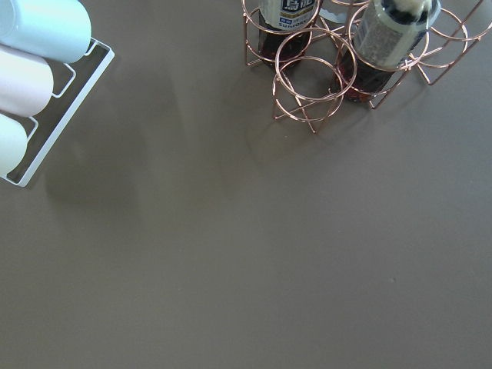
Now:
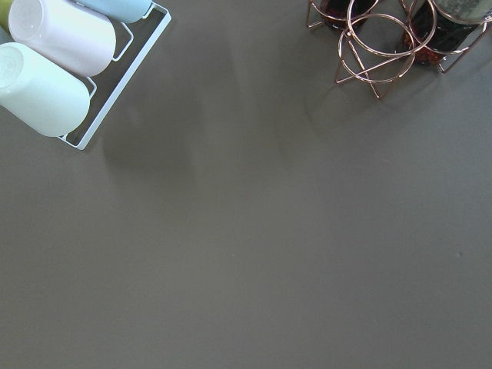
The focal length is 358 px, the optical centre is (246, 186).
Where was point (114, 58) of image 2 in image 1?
[56, 94]
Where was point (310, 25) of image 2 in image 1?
[249, 64]
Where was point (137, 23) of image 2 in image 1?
[79, 60]
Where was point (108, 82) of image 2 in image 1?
[51, 118]
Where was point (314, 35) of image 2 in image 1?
[254, 72]
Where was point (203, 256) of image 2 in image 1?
[147, 291]
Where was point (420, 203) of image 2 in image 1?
[355, 232]
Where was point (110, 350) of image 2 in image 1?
out of view
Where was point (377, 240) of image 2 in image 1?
[315, 269]
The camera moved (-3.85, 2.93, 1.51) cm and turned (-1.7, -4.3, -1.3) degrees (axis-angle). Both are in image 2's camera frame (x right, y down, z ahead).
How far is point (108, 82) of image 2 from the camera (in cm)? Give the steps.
In image 1: (51, 118)
Lens distortion: small
Corrected for the turn = (51, 118) rotated by (1.7, 4.3, 1.3) degrees = (85, 106)
Parallax in y = 106 - 82 = 24 px
Pixels from centre = 106 - 186 = -80 px
Depth = (focal length × move down - pixels from centre × move ahead) / parallax = (358 × 2.93 - (-80) × 1.51) / 24 = (1048.94 - (-120.8)) / 24 = 1169.74 / 24 = 48.7 cm
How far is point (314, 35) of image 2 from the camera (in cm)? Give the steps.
In image 1: (254, 72)
Lens distortion: small
Corrected for the turn = (254, 72) rotated by (1.7, 4.3, 1.3) degrees = (284, 60)
Parallax in x = 284 - 314 = -30 px
Pixels from centre = 284 - 246 = 38 px
Depth = (focal length × move right - pixels from centre × move ahead) / parallax = (358 × (-3.85) - 38 × 1.51) / (-30) = (-1378.3 - 57.38) / (-30) = -1435.68 / (-30) = 47.9 cm
